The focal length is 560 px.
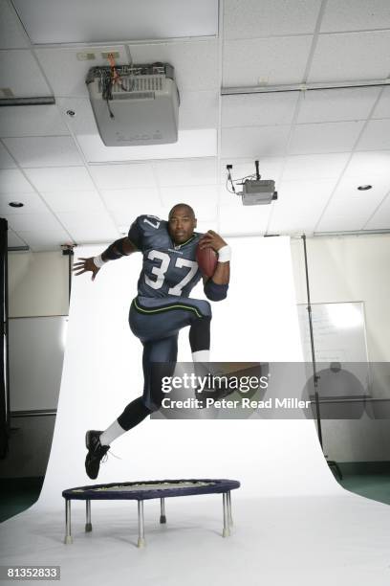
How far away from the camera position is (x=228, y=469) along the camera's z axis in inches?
209

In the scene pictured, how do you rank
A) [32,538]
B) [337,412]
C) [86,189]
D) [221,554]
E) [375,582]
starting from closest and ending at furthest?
[375,582] < [221,554] < [32,538] < [86,189] < [337,412]

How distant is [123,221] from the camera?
604 cm

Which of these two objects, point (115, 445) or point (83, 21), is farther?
point (115, 445)

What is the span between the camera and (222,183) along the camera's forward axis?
5312mm

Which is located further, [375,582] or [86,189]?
[86,189]

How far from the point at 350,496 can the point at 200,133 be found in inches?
129

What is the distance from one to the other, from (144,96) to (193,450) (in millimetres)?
3307

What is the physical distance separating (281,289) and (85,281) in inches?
83.8

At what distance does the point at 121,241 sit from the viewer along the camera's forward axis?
15.1ft

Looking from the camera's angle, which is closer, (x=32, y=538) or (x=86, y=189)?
(x=32, y=538)

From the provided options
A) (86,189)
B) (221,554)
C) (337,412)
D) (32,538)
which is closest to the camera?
(221,554)

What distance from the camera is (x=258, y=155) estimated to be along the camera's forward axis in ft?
15.9

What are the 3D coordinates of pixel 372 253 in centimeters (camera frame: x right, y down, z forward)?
(214, -48, 681)

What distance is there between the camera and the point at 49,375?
6664 mm

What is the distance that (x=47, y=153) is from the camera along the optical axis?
466cm

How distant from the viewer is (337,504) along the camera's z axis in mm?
4488

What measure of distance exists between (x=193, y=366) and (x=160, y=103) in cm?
193

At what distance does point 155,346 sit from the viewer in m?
4.36

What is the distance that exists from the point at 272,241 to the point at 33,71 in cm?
317

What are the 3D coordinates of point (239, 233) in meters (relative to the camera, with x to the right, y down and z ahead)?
(0.51, -0.68, 6.43)

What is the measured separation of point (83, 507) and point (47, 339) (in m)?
2.39

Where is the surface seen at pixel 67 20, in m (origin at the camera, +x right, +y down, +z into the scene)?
(-0.72, -1.54, 3.19)
